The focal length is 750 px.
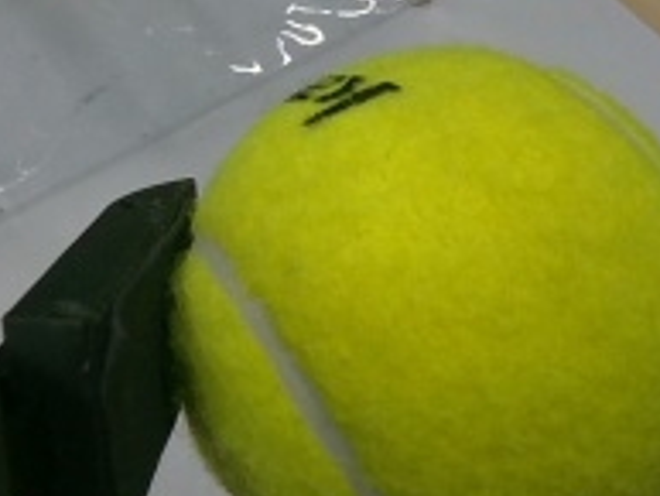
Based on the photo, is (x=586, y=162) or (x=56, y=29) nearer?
(x=586, y=162)

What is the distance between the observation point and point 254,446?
0.077 meters

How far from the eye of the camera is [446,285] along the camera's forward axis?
6.8 centimetres

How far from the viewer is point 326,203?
0.074m

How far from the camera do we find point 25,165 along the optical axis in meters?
0.317

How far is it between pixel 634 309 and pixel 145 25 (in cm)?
32.1

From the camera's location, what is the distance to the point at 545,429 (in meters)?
0.067

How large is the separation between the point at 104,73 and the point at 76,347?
29.3 centimetres

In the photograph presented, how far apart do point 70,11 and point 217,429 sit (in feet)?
1.051

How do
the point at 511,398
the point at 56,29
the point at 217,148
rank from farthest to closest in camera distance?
the point at 56,29 → the point at 217,148 → the point at 511,398

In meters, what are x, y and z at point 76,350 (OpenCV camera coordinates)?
(-0.022, 0.009, 0.069)

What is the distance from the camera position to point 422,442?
68mm

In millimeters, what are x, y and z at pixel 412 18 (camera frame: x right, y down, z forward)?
(40, -110, 347)

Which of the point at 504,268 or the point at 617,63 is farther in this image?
the point at 617,63

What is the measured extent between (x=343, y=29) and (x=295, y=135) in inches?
11.03

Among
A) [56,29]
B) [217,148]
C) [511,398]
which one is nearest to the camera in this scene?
[511,398]

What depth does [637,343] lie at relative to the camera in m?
0.070

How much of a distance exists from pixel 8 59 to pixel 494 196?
32.6cm

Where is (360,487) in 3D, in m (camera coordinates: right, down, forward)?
(0.003, 0.022, 0.071)

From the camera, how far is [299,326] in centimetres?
7.2

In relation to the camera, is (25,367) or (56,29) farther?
(56,29)

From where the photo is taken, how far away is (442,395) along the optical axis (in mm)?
67
